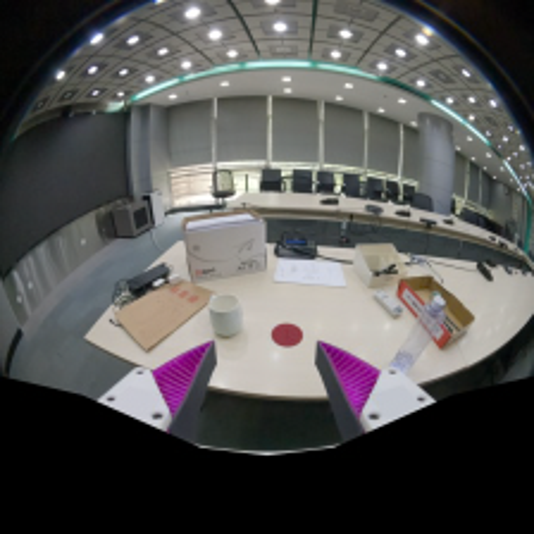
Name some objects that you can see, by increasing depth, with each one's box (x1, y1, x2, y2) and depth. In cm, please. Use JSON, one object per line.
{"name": "clear plastic bottle", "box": [389, 293, 446, 374], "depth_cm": 31.9}
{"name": "red round coaster", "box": [272, 324, 303, 348], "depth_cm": 57.6}
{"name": "white mug", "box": [210, 296, 243, 336], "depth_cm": 59.9}
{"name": "brown envelope", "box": [117, 281, 212, 350], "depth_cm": 61.2}
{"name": "white remote control", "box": [374, 291, 403, 317], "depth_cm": 62.9}
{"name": "white cardboard box", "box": [184, 210, 267, 281], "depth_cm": 77.2}
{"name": "beige open box", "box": [353, 243, 405, 288], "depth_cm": 85.6}
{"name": "white paper sheet", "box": [274, 257, 346, 286], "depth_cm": 87.7}
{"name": "black office chair", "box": [410, 193, 434, 212], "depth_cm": 280.4}
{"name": "black office chair", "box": [260, 169, 286, 193], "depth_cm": 449.8}
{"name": "black office chair", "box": [341, 174, 362, 198], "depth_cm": 470.1}
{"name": "black office chair", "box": [291, 169, 312, 193], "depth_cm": 472.9}
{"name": "black office chair", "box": [212, 169, 236, 203], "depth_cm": 482.5}
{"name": "black office chair", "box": [367, 176, 384, 200], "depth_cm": 483.7}
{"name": "black office chair", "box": [315, 172, 336, 193], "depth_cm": 491.4}
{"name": "black office chair", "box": [403, 184, 415, 203], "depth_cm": 505.2}
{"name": "black office chair", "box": [386, 181, 401, 203], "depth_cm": 507.5}

